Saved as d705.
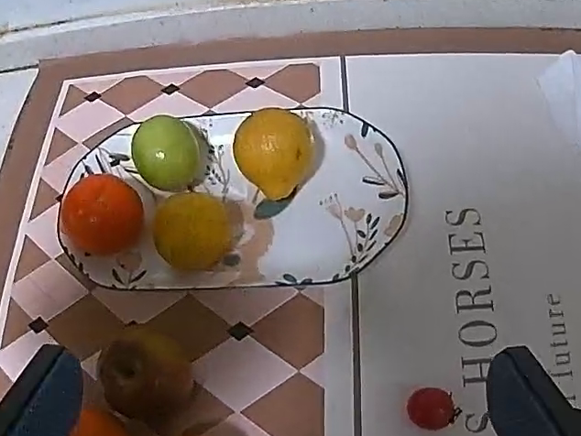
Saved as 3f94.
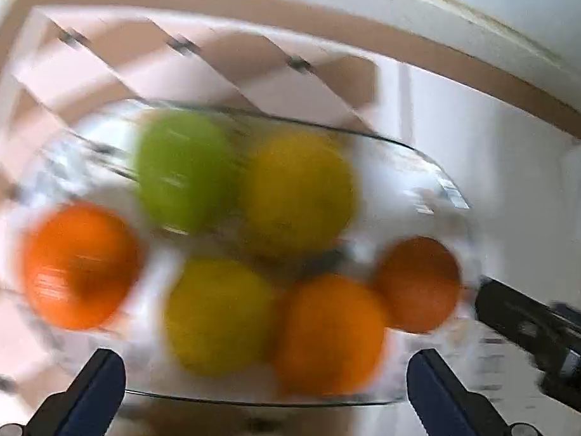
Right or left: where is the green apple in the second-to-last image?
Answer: left
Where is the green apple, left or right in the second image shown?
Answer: left
